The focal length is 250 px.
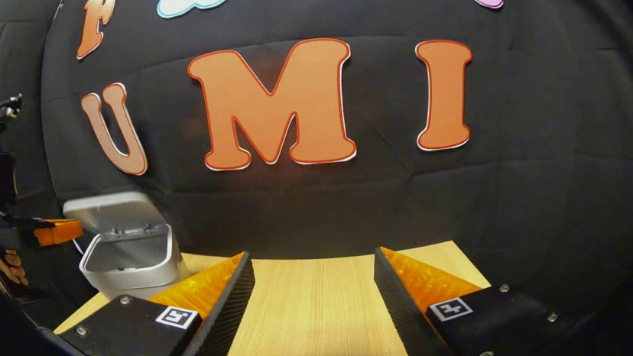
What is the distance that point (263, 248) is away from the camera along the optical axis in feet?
2.259

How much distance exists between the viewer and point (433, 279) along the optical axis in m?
0.104

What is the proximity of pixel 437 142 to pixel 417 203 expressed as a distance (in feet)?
0.636

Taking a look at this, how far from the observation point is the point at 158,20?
0.411 m

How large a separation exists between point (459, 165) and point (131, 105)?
885 millimetres

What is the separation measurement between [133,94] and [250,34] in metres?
0.351

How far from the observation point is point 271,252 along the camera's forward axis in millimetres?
696

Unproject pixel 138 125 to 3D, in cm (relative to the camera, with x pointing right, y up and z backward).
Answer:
(-45.8, 13.8, -49.7)

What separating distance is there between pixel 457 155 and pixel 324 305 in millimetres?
545

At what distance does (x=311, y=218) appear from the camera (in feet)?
2.070

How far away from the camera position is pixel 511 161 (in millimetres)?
583

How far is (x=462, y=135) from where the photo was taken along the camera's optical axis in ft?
1.773

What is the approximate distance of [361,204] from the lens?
2.017 feet

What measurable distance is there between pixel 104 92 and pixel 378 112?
0.705 metres

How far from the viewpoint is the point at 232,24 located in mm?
437

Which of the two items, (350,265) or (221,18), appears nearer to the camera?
(221,18)

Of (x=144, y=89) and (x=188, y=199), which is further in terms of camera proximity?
(x=188, y=199)

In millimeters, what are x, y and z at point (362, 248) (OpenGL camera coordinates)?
(137, -239, -691)

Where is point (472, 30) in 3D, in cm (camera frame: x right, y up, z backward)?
(42.4, 41.5, -43.2)

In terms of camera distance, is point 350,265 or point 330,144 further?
point 350,265

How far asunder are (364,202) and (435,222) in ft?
0.831
